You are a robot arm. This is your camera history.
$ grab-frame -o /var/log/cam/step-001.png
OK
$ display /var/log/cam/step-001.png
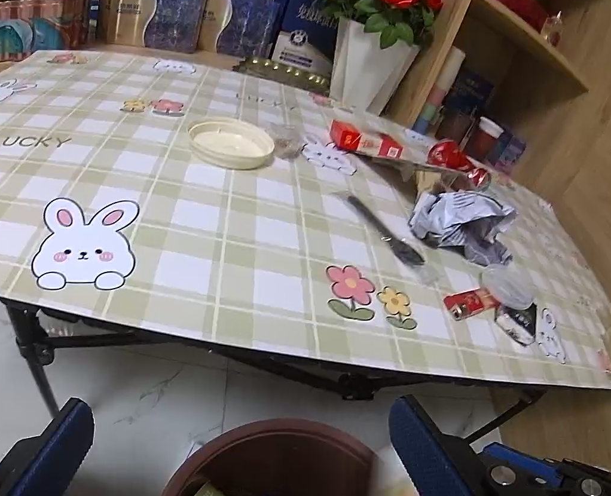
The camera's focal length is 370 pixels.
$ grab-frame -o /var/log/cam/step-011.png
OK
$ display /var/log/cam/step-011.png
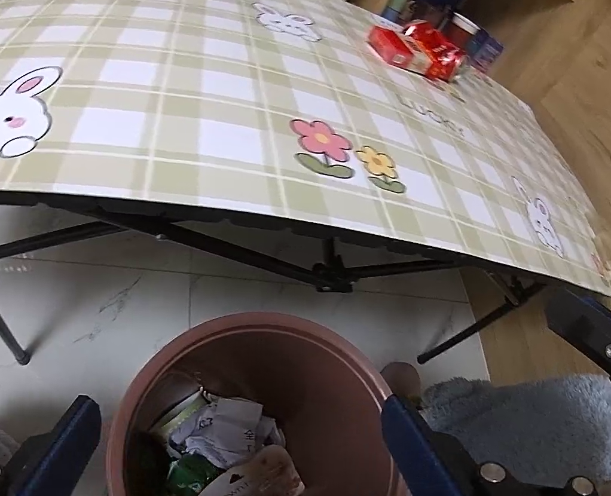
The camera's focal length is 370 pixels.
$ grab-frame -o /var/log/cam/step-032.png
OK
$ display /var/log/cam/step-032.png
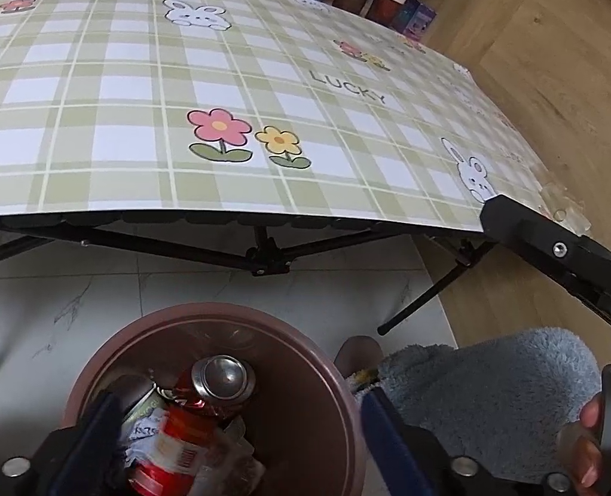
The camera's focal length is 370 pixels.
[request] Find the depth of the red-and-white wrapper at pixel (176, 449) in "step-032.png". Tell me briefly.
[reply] Looks like 28.4 cm.
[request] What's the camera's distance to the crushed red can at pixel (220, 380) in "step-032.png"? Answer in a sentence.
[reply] It's 34.3 cm away.
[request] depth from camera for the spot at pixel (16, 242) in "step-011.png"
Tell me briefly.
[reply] 26.0 cm or so.
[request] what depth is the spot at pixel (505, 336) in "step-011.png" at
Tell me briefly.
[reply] About 86.9 cm from the camera.
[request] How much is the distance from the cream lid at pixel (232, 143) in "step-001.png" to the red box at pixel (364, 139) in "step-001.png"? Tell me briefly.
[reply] ~17.5 cm
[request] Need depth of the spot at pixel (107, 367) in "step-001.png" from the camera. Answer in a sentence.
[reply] It's 61.5 cm away.
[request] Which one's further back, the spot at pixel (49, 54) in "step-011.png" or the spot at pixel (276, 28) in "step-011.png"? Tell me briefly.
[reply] the spot at pixel (276, 28) in "step-011.png"
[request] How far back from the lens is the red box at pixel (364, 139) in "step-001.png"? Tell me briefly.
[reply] Depth: 46.1 cm.
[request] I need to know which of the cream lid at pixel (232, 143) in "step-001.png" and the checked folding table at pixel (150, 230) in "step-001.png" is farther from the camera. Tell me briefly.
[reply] Probably the cream lid.
